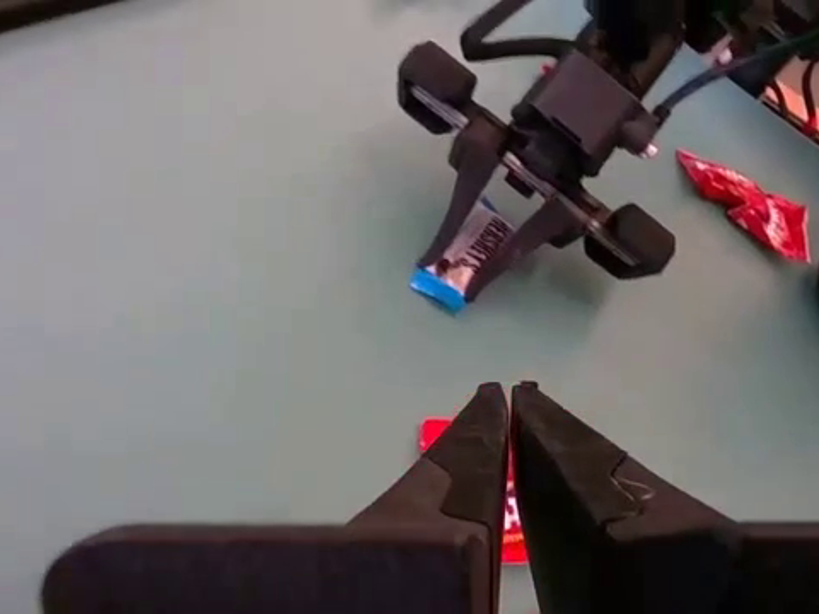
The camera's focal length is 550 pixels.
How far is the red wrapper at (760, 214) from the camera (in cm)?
47.1
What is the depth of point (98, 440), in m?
0.230
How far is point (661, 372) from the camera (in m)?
0.350
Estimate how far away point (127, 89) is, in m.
0.337
